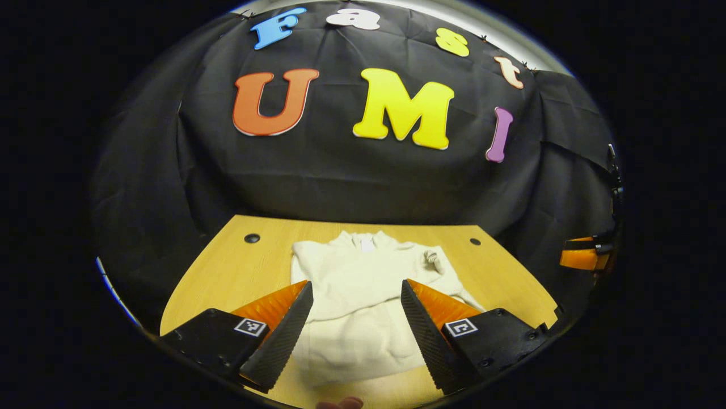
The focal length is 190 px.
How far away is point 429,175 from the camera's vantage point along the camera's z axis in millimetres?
622

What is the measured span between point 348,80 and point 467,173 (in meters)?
0.591

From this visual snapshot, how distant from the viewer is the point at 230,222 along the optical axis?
0.531 meters

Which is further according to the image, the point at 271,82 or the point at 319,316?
the point at 271,82

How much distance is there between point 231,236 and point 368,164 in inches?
20.53

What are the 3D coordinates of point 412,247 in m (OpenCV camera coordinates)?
(0.144, 0.128, 0.499)

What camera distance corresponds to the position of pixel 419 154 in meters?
0.581

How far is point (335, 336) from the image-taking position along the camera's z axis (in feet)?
0.756

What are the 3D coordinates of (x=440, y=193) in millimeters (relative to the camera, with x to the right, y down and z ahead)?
(308, -66, 666)

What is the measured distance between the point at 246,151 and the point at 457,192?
2.636 ft

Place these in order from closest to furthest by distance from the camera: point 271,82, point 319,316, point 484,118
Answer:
point 319,316, point 271,82, point 484,118

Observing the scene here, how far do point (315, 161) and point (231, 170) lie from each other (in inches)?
11.93

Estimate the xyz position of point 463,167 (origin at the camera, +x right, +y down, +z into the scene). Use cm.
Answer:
(39.9, -18.6, 62.2)

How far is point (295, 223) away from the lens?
60.5cm

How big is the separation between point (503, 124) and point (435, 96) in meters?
0.360

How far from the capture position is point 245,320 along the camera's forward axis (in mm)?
61

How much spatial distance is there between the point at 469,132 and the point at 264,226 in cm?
85.4

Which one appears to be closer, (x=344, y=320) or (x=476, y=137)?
(x=344, y=320)

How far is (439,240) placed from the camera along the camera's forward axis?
611 mm

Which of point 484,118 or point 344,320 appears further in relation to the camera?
point 484,118

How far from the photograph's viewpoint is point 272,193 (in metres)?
0.554

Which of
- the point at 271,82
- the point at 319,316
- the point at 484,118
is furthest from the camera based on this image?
the point at 484,118

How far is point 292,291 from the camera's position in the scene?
11.6 centimetres
